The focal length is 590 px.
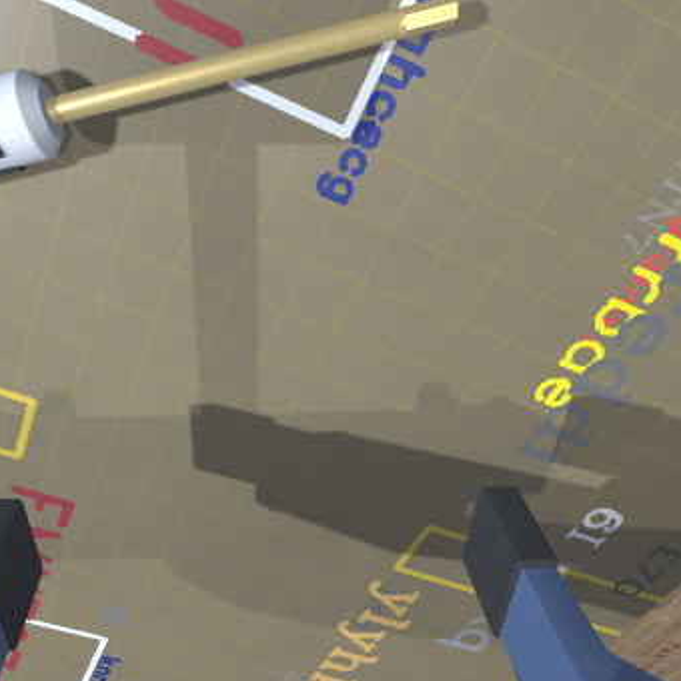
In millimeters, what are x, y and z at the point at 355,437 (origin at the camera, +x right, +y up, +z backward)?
(4, -29, -179)

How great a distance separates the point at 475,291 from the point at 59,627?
19.2cm

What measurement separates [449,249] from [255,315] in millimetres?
52

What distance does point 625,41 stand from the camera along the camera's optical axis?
136mm

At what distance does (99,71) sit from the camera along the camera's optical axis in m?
0.12

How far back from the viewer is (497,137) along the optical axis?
0.465 ft

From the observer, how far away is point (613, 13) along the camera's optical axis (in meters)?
0.13

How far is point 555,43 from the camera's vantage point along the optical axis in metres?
0.13

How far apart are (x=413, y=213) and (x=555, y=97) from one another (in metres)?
0.04

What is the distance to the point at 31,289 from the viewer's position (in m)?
0.14

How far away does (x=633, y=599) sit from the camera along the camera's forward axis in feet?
0.76

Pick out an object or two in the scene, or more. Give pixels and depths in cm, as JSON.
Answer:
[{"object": "screwdriver", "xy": [7, 121], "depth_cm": 10.7}]

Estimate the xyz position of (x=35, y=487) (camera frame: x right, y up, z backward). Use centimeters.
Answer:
(-9.7, -4.7, -17.2)

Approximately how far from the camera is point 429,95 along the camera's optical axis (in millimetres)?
135
